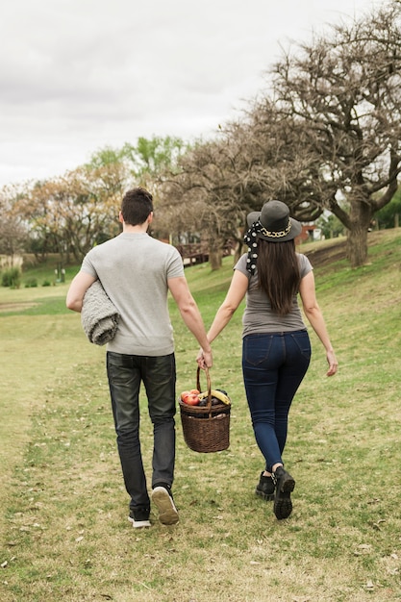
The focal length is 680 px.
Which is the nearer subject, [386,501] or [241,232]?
[386,501]

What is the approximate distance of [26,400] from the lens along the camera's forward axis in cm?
980

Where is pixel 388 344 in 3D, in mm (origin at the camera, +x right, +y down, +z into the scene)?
(3335, 774, 12102)

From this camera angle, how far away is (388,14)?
18547 millimetres

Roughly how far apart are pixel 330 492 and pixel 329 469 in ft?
2.12

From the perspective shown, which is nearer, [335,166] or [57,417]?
[57,417]

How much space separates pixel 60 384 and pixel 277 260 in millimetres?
7664

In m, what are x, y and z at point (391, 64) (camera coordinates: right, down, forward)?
(4.88, -6.03, 17.45)

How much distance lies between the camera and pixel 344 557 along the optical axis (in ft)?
13.0

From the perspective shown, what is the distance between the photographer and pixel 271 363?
4.56m

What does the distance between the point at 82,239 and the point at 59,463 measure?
7097cm

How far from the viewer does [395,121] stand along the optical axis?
20.3 metres

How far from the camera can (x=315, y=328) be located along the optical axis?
4.86 m

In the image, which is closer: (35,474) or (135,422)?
(135,422)

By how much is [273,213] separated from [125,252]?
3.33 feet

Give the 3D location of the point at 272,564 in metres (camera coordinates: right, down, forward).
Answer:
(0.41, 1.51, 3.93)

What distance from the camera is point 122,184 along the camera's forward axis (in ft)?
224

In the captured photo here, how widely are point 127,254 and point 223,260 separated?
4688cm

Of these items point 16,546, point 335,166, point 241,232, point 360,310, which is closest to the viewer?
point 16,546

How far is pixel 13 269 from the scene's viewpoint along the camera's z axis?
168 feet

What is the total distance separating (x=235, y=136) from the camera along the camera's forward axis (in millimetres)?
23234

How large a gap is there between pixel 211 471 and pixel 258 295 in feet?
6.73

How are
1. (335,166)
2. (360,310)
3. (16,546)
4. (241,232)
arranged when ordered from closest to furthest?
(16,546), (360,310), (335,166), (241,232)
